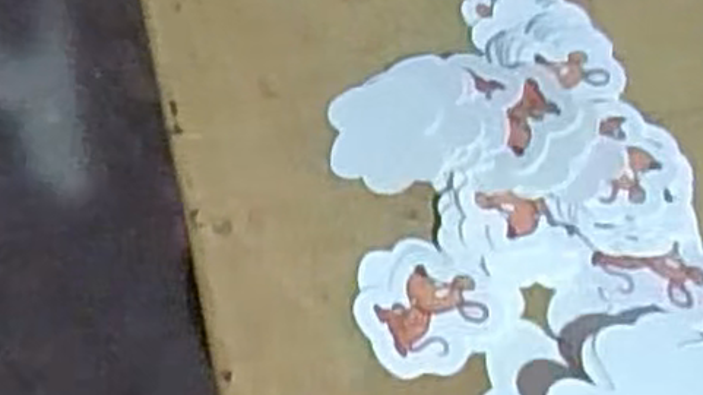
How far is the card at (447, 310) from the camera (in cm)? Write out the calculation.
Opposite edges: (352, 309), (523, 309)
Physical span: about 4.8 cm
Apparent span = 523 - 352 = 171 px
Focal length: about 1020 px
Distance from the camera = focal length * physical span / apparent span = 1020 * 4.8 / 171 = 28.6 cm
